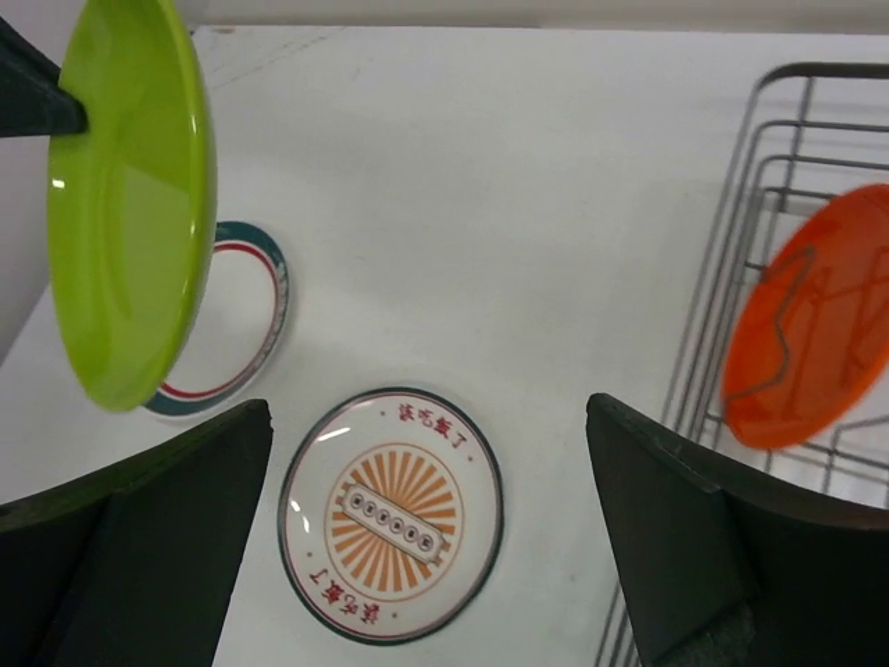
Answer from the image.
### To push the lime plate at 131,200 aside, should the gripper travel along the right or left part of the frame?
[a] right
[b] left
b

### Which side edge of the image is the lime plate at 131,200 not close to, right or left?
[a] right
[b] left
a

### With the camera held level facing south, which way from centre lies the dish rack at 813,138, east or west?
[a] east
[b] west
b

